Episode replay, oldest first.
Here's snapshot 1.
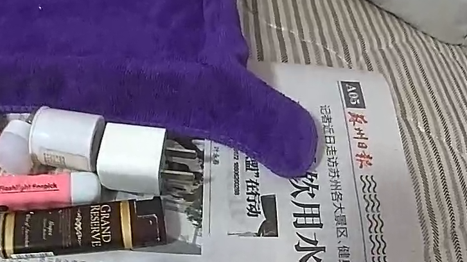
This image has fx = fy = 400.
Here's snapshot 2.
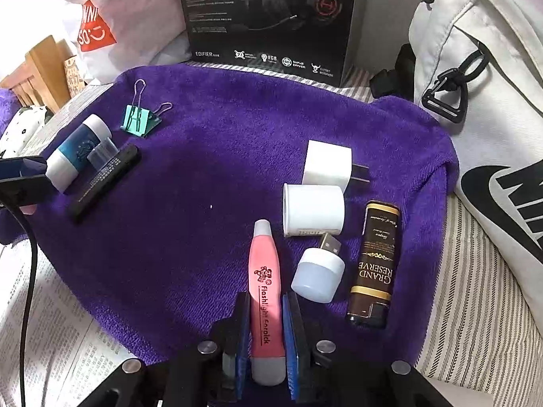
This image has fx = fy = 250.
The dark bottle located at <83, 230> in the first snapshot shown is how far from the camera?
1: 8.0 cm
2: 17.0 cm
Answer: 2
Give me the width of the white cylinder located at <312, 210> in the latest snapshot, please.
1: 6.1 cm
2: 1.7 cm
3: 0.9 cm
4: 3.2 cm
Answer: 4
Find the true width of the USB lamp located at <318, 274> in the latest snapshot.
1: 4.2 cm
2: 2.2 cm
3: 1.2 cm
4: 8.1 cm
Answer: 2
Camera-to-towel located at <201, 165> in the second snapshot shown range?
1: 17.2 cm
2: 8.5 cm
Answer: 1
